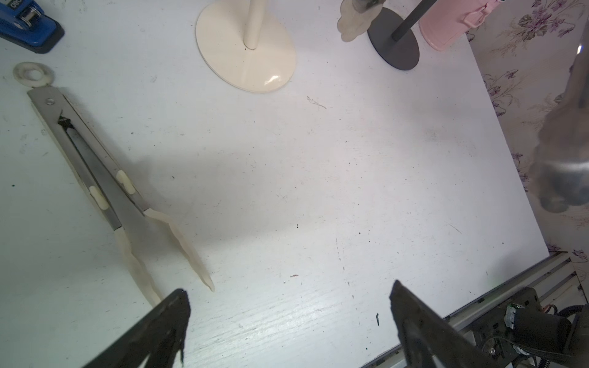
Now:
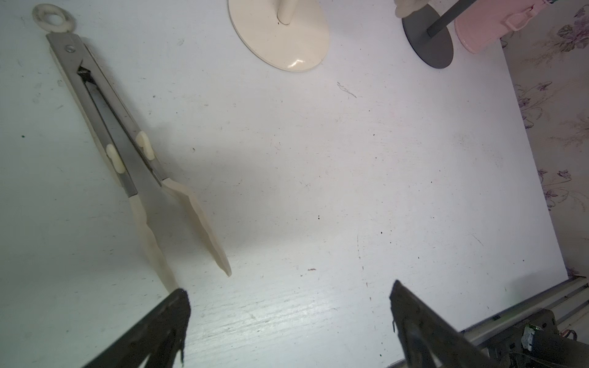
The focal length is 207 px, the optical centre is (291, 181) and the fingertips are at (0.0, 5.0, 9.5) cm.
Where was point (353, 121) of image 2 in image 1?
[325, 131]
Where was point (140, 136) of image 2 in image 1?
[119, 174]
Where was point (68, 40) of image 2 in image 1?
[47, 94]
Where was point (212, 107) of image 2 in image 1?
[188, 135]
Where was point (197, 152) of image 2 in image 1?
[176, 179]
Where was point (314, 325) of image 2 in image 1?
[300, 328]
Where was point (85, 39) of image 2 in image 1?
[64, 89]
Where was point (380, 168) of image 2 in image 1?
[354, 173]
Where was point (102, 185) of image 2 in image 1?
[89, 220]
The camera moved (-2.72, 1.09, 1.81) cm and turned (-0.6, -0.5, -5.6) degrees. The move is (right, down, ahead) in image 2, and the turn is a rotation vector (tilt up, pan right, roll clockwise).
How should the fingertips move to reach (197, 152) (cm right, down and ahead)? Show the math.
Match in image 1: (176, 179)
Lens distortion: small
Corrected for the turn = (176, 179) rotated by (0.6, 0.5, 5.6) degrees = (179, 166)
Parallax in x = 179 − 197 = -18 px
Pixels from centre = 179 − 291 = -112 px
Depth = (focal length × move right − pixels from centre × move ahead) ÷ parallax = (207 × (-2.72) − (-112) × 1.81) ÷ (-18) = (-563.04 − (-202.72)) ÷ (-18) = -360.32 ÷ (-18) = 20.0 cm
Right of the camera ≈ -9.1 cm
Down from the camera ≈ -2.6 cm
From the fingertips = (right, down, depth) − fingertips = (-9.1, -2.6, 20.0) − (0.0, 5.0, 9.5) = (-9.1, -7.6, 10.5) cm
Would the fingertips close on that exact spot? no
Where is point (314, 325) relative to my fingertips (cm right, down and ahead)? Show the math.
Match in image 1: (300, 328)
Lens distortion: small
Corrected for the turn = (300, 328) rotated by (0.6, 0.5, 5.6) degrees = (288, 325)
Parallax in x = 288 − 314 = -26 px
Pixels from centre = 288 − 291 = -3 px
Depth = (focal length × move right − pixels from centre × move ahead) ÷ parallax = (207 × (-2.72) − (-3) × 1.81) ÷ (-26) = (-563.04 − (-5.43)) ÷ (-26) = -557.61 ÷ (-26) = 21.4 cm
Right of the camera ≈ 2.5 cm
Down from the camera ≈ 14.0 cm
From the fingertips = (right, down, depth) − fingertips = (2.5, 14.0, 21.4) − (0.0, 5.0, 9.5) = (2.5, 9.0, 11.9) cm
Would the fingertips close on that exact spot? no
